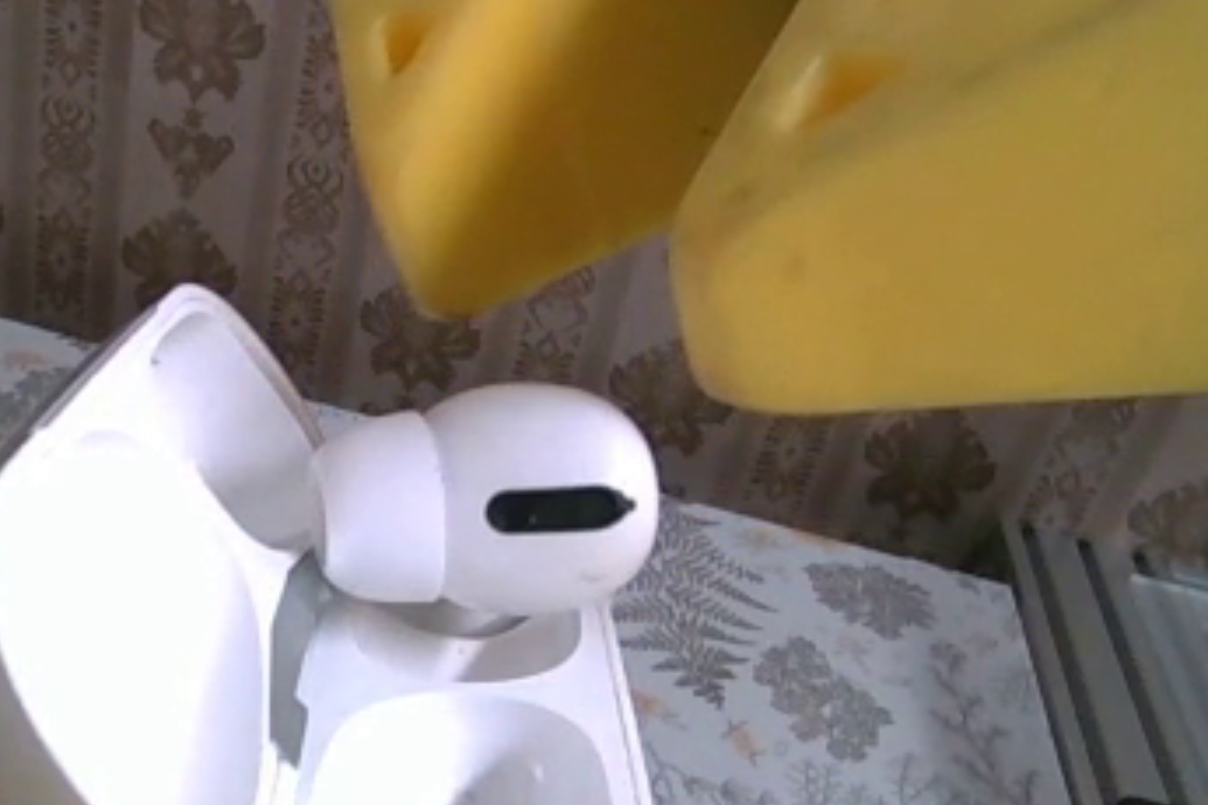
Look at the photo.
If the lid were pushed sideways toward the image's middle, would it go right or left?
right

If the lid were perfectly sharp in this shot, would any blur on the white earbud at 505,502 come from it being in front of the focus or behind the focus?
behind the focus

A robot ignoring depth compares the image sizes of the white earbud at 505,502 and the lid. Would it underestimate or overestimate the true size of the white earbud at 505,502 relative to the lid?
underestimate

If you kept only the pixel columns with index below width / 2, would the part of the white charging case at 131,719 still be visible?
yes

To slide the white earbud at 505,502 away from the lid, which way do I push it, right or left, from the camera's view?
right

